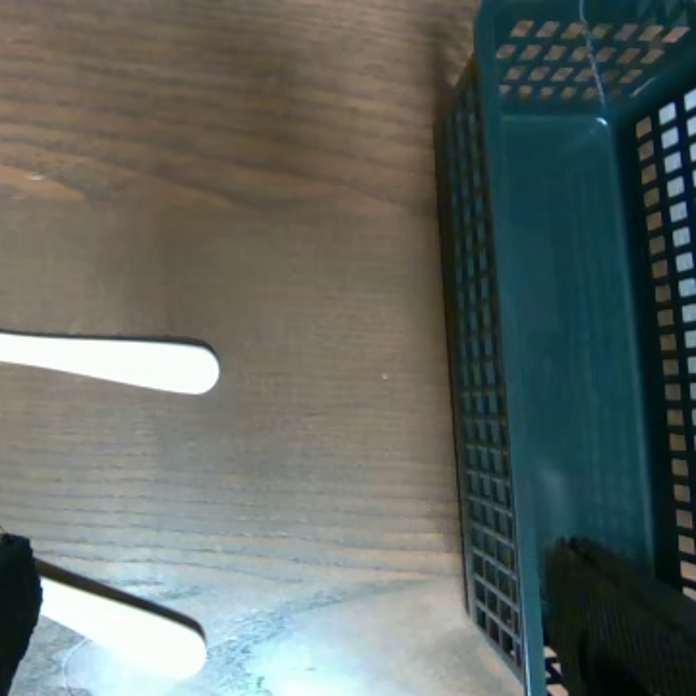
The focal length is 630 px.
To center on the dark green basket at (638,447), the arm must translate right.
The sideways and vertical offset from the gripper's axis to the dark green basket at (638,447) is 0.183 m right and 0.116 m down.
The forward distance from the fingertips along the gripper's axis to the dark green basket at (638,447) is 0.197 m.
